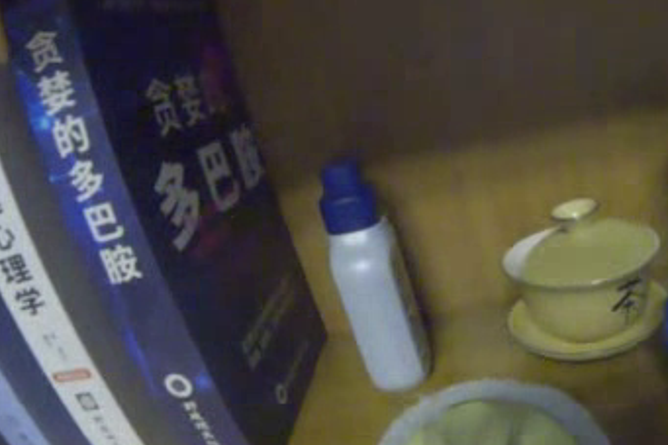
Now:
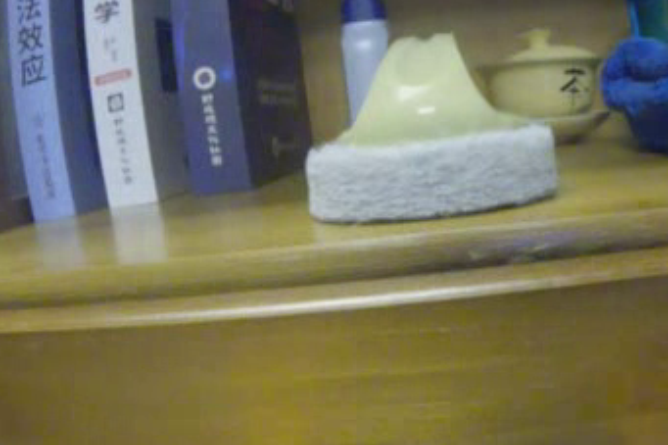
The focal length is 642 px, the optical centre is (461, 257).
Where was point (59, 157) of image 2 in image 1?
out of view
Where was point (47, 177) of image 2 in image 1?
out of view
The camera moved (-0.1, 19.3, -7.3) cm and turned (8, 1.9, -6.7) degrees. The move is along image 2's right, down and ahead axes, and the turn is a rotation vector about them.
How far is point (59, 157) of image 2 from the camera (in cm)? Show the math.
In image 1: out of view, so can't triangulate
Estimated depth ~ 31.6 cm
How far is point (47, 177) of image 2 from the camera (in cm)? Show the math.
In image 1: out of view, so can't triangulate
Estimated depth ~ 31.9 cm
